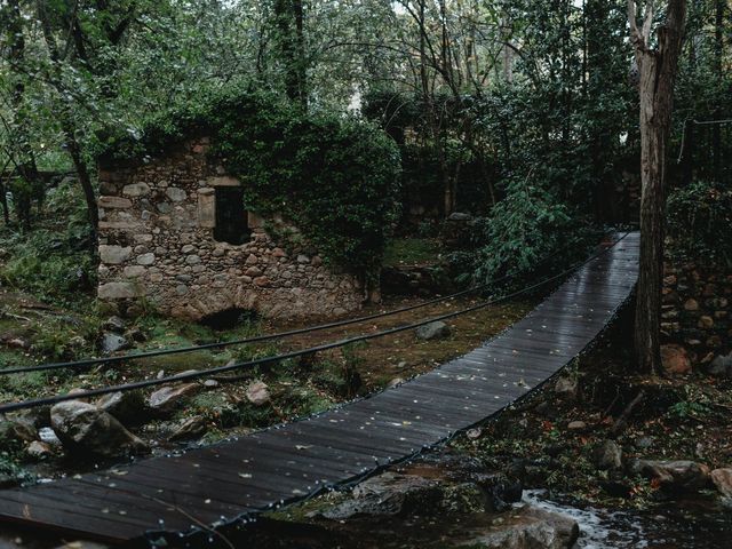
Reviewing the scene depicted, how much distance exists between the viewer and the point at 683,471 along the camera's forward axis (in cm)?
499

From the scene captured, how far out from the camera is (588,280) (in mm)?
7484

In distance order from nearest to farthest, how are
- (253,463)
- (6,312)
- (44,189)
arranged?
(253,463)
(6,312)
(44,189)

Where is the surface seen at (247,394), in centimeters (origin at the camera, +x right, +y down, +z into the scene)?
(-114, 115, 605)

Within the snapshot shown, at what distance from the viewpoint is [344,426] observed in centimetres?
414

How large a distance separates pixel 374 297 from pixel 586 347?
13.5ft

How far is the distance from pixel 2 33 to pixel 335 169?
434cm

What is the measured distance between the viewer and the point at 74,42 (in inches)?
390

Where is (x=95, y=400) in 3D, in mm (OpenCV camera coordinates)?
(-2567, 1200, 5988)

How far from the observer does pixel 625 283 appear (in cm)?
717

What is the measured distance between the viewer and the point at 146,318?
27.7 feet

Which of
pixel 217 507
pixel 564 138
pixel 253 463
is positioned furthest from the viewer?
pixel 564 138

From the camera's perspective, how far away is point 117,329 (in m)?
7.75

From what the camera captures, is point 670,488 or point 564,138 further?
point 564,138

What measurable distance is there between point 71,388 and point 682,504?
543 cm

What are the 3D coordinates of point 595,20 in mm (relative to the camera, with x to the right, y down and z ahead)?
(3374, -3744, 9281)

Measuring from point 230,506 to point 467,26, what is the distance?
469 inches

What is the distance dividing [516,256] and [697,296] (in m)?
2.22

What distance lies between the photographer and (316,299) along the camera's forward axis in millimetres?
8953

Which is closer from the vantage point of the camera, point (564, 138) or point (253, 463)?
point (253, 463)

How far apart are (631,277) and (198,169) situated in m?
5.78

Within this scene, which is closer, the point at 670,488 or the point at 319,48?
the point at 670,488

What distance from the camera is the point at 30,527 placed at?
8.57 ft
